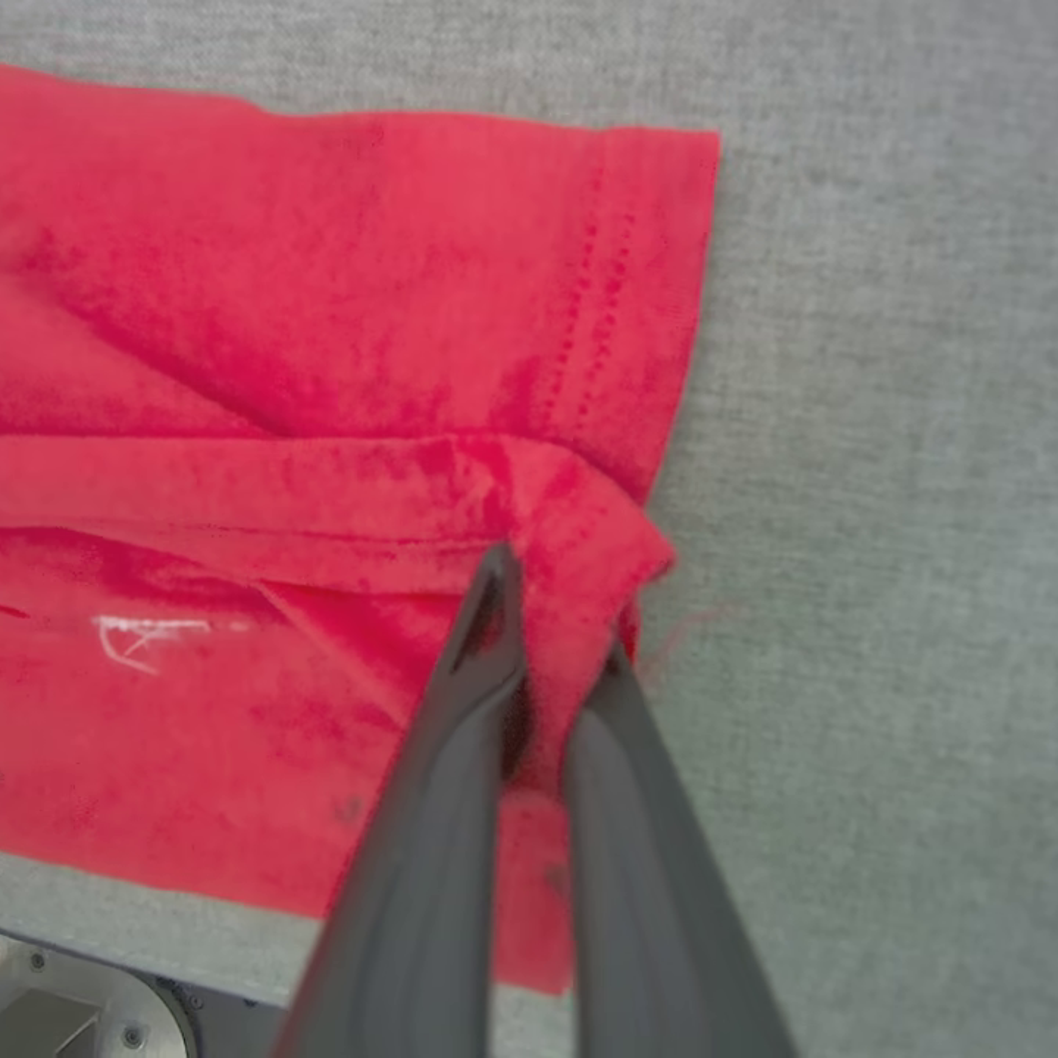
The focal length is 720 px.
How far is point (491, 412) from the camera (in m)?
0.11
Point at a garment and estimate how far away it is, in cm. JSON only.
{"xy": [102, 366], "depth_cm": 11.5}
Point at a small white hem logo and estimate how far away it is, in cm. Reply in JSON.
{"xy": [132, 638], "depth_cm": 12.3}
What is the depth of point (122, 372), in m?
0.12
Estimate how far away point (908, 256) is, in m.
0.11
